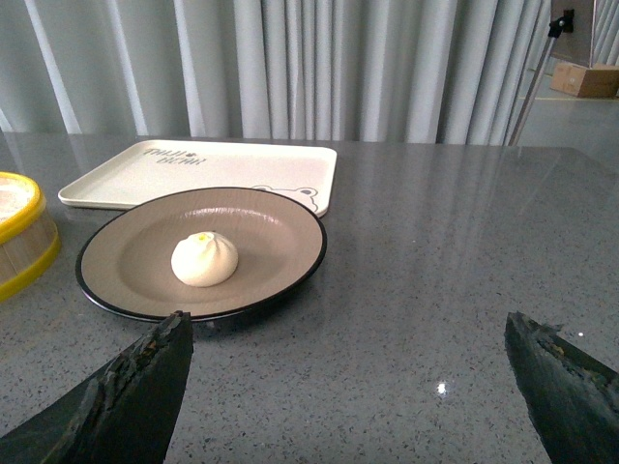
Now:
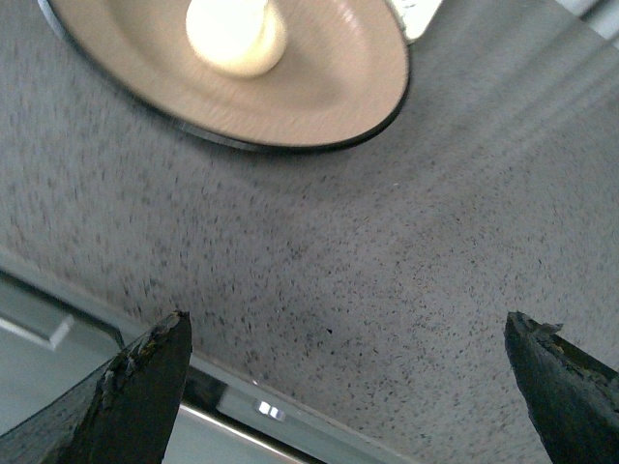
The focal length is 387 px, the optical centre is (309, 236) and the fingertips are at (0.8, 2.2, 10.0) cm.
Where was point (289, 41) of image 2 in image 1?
[241, 251]
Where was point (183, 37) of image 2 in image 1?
[174, 279]
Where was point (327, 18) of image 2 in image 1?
[259, 227]
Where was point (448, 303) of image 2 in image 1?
[440, 355]
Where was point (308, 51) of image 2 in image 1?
[255, 250]
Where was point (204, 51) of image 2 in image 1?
[190, 280]
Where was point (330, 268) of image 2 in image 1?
[334, 373]
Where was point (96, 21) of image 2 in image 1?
[113, 290]
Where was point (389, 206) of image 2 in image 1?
[359, 313]
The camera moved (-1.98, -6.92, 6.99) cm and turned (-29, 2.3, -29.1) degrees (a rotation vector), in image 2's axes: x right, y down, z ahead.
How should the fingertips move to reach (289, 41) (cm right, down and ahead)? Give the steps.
Match in image 1: (241, 251)
Lens distortion: small
Without the rotation = (241, 251) rotated by (29, -2.3, 29.1) degrees = (271, 2)
Disparity in y = 2 − 41 = -39 px
Pixels from centre = 2 − 236 = -234 px
Depth = (focal length × move down − pixels from centre × move ahead) ÷ disparity = (387 × (-6.92) − (-234) × 6.99) ÷ (-39) = (-2678.04 − (-1635.66)) ÷ (-39) = -1042.38 ÷ (-39) = 26.7 cm
Right of the camera ≈ -1.4 cm
Down from the camera ≈ -13.7 cm
Offset = (right, down, depth) − fingertips = (-1.4, -13.7, 26.7) − (0.8, 2.2, 10.0) = (-2.2, -15.9, 16.7) cm
Would the fingertips close on that exact spot? no
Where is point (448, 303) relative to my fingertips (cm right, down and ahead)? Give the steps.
Match in image 1: (440, 355)
Lens distortion: small
Without the rotation = (440, 355) rotated by (29, -2.3, 29.1) degrees = (395, 204)
Disparity in y = 204 − 303 = -99 px
Pixels from centre = 204 − 236 = -32 px
Depth = (focal length × move down − pixels from centre × move ahead) ÷ disparity = (387 × (-6.92) − (-32) × 6.99) ÷ (-99) = (-2678.04 − (-223.68)) ÷ (-99) = -2454.36 ÷ (-99) = 24.8 cm
Right of the camera = (x − centre x) × depth ÷ focal length = (448 − 309) × 24.8 ÷ 387 = 8.9 cm
Down from the camera = (y − centre y) × depth ÷ focal length = (303 − 236) × 24.8 ÷ 387 = 4.3 cm
Offset = (right, down, depth) − fingertips = (8.9, 4.3, 24.8) − (0.8, 2.2, 10.0) = (8.1, 2.1, 14.8) cm
Would the fingertips close on that exact spot? no
